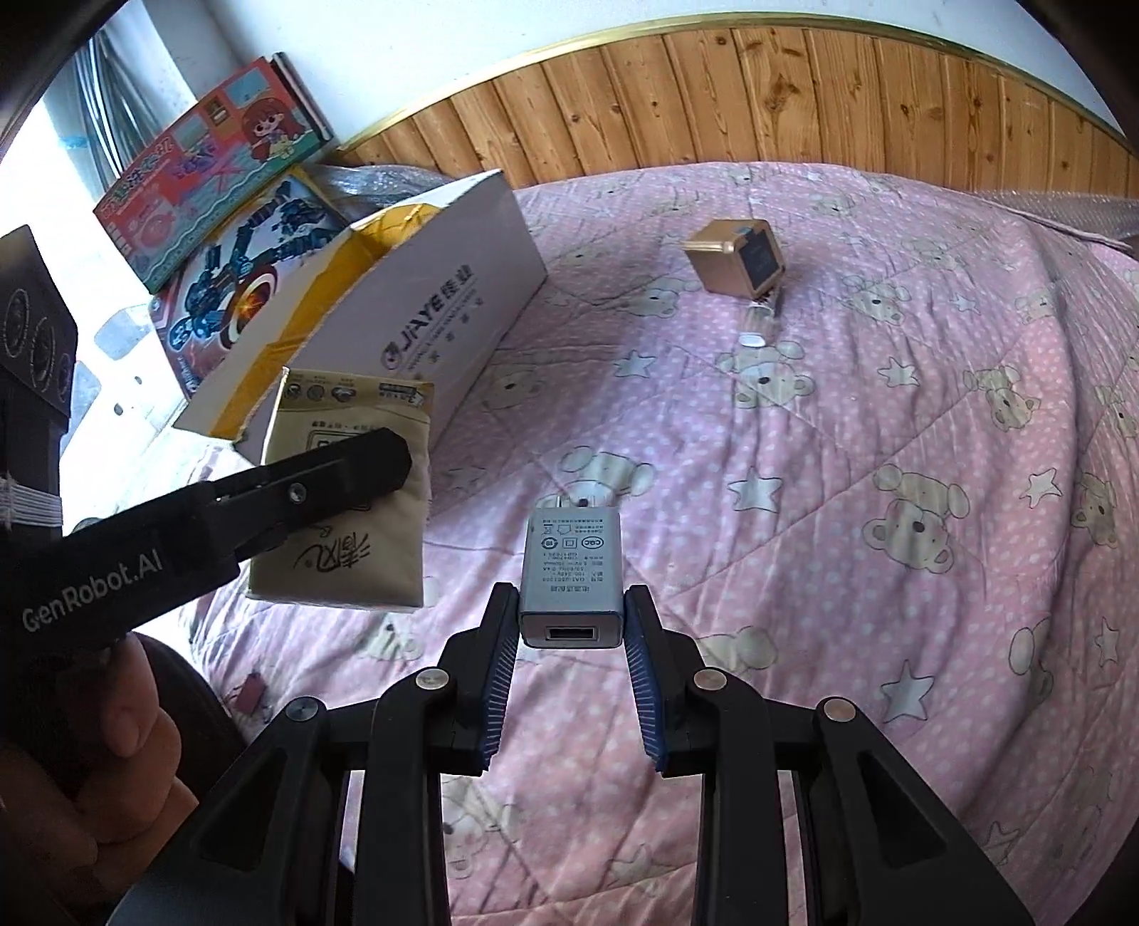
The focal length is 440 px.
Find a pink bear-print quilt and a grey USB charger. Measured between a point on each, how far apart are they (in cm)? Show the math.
Pink bear-print quilt: at (890, 427), depth ≈ 19.3 cm
Grey USB charger: at (569, 580), depth ≈ 11.9 cm
Difference in the image plane ≈ 18.6 cm
Depth difference = 19.3 - 11.9 = 7.4 cm
Total distance = sqrt(difference in the image plane^2 + depth difference^2) = sqrt(18.6^2 + 7.4^2) = 20.0 cm
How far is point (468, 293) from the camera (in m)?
0.297
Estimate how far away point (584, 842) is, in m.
0.136
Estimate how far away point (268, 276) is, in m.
0.581
